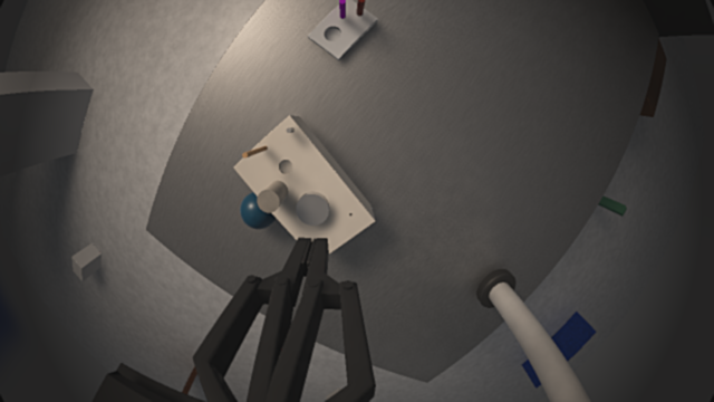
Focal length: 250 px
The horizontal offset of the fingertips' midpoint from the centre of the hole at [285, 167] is 5.7cm.
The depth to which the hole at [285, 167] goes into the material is 0.6cm.
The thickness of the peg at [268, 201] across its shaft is 2.6cm.
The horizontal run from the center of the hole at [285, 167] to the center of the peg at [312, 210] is 6.1cm.
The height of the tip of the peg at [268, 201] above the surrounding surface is 4.4cm.
